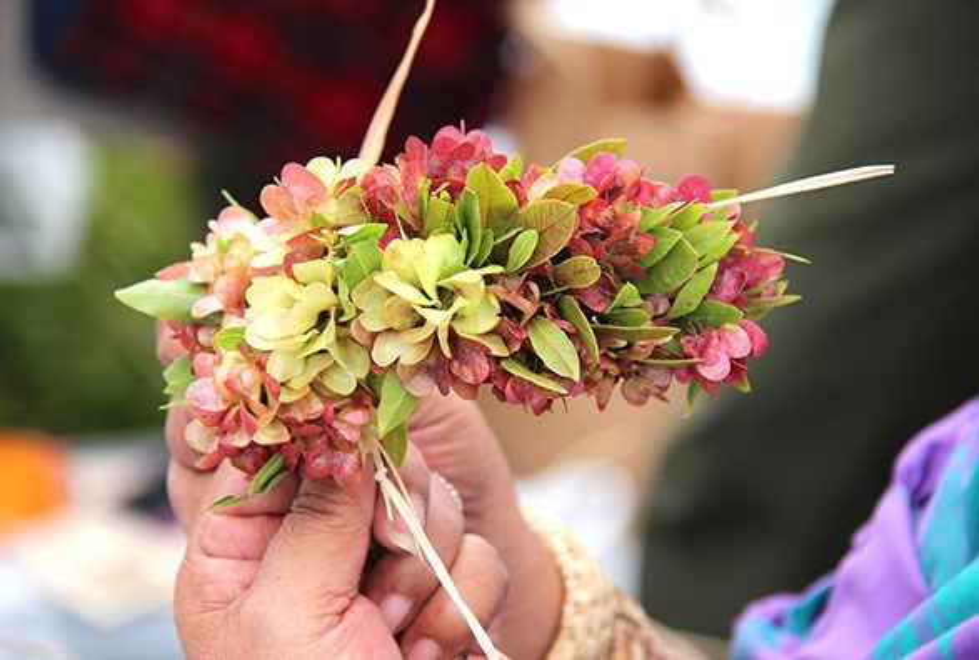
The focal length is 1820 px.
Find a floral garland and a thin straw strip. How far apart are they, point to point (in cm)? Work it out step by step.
Floral garland: at (452, 297), depth ≈ 65.1 cm
Thin straw strip: at (809, 184), depth ≈ 69.5 cm
Offset across the image ≈ 14.3 cm
Depth offset = 69.5 - 65.1 = 4.4 cm
Total distance = √(offset across the image² + depth offset²) = √(14.3² + 4.4²) = 15.0 cm
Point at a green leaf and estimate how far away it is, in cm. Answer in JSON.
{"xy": [164, 299], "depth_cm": 71.2}
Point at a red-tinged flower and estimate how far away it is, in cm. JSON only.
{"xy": [449, 157], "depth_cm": 66.5}
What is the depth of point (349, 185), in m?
0.671
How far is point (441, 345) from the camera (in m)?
0.642
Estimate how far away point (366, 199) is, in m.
0.669
